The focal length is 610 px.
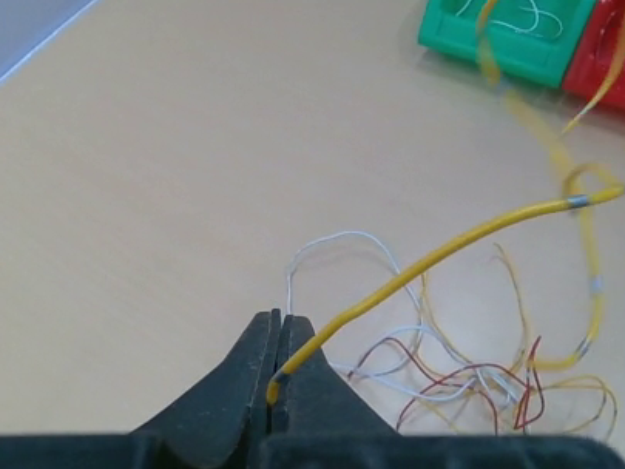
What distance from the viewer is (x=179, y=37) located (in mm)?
574

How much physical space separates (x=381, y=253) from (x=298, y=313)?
0.243 ft

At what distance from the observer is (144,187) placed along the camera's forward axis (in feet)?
1.59

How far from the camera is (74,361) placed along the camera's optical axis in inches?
16.10

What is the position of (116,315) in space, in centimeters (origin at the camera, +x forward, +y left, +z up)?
(42.5, 13.9, -5.8)

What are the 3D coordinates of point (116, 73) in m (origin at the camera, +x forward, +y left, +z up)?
(0.557, 0.180, 0.147)

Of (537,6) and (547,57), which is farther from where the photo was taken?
(537,6)

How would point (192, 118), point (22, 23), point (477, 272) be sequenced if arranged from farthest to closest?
point (22, 23) → point (192, 118) → point (477, 272)

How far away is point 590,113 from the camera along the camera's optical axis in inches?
18.93

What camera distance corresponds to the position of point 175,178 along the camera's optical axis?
0.48 metres

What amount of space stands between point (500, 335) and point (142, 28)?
435 millimetres

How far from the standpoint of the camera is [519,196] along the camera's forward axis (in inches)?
17.59

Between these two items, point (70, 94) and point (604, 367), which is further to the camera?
point (70, 94)

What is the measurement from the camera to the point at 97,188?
1.596 ft

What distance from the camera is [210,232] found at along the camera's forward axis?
455mm

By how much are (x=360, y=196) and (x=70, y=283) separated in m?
0.23

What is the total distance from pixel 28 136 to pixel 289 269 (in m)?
0.27
